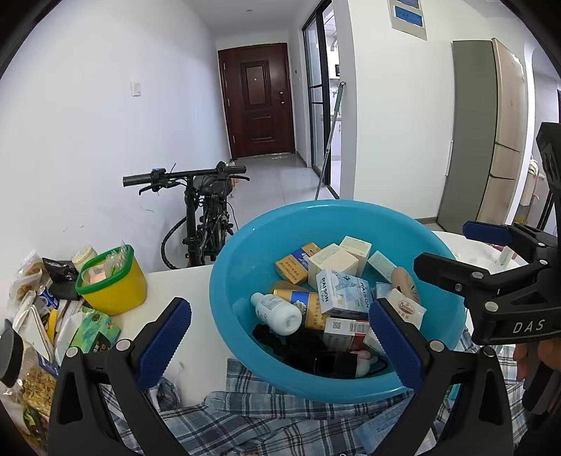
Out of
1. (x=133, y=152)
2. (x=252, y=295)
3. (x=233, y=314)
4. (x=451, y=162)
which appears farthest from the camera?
(x=451, y=162)

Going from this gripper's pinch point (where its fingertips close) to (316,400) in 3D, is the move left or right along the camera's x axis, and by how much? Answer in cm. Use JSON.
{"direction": "right", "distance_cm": 3.0}

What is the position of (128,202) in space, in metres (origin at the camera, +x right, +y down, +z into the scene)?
(-0.705, -0.161, 0.810)

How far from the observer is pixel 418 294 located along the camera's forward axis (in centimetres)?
27.2

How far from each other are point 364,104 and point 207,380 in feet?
5.022

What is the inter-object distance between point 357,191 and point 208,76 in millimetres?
2534

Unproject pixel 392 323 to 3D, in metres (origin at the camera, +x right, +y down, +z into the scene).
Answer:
(0.052, 0.039, 0.083)

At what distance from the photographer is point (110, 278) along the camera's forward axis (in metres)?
0.270

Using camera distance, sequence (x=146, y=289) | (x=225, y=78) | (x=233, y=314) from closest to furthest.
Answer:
(x=233, y=314) → (x=146, y=289) → (x=225, y=78)

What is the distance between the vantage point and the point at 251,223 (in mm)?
358

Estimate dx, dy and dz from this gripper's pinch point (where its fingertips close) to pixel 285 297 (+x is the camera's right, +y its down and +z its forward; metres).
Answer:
(0.008, 0.051, 0.163)

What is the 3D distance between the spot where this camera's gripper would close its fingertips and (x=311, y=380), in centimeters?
8.8

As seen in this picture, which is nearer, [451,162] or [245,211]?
[451,162]

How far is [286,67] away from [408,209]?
3217 mm

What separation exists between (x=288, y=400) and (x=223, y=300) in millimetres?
147

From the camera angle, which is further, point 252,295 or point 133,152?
point 133,152

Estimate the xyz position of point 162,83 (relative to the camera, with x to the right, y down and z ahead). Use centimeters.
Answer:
(-80.7, -106.0, 103.5)

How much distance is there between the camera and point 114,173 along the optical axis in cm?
69.7

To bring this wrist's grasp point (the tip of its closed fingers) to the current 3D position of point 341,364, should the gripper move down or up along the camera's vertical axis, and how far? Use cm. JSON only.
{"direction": "down", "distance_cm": 9.5}

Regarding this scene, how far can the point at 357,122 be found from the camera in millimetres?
1205

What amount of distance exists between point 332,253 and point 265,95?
3.891 m

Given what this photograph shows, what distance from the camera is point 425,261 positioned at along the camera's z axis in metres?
0.113

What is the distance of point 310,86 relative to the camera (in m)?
2.371

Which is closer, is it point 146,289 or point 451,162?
point 146,289

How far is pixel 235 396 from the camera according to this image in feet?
0.680

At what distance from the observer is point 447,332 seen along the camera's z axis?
0.159m

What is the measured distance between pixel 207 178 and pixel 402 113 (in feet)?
4.475
